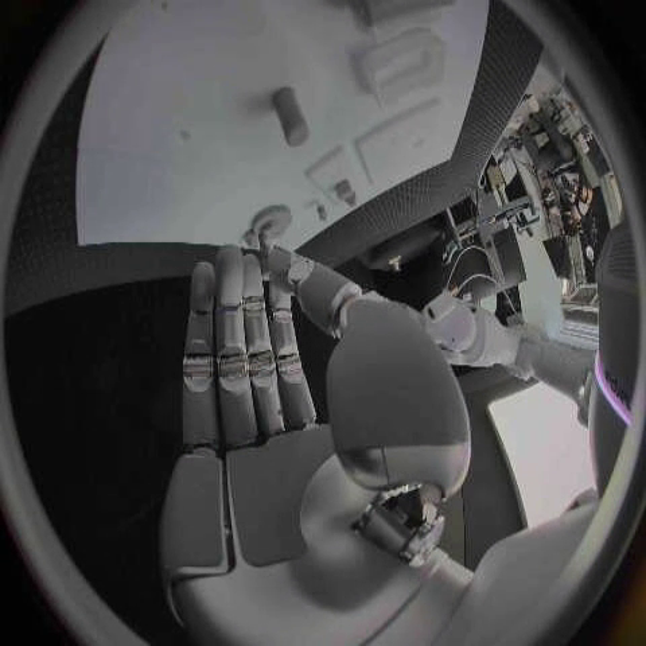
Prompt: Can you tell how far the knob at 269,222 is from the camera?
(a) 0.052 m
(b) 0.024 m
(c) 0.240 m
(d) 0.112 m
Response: (c)

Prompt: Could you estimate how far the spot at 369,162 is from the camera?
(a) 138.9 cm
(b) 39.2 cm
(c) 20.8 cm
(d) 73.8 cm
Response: (c)

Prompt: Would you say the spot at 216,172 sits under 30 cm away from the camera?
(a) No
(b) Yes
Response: (b)

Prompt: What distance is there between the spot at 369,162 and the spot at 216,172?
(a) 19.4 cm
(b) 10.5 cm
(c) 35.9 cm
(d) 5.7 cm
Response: (a)

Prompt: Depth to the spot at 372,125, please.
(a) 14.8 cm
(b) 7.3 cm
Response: (a)

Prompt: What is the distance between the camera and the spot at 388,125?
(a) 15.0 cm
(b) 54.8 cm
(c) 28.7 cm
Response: (a)

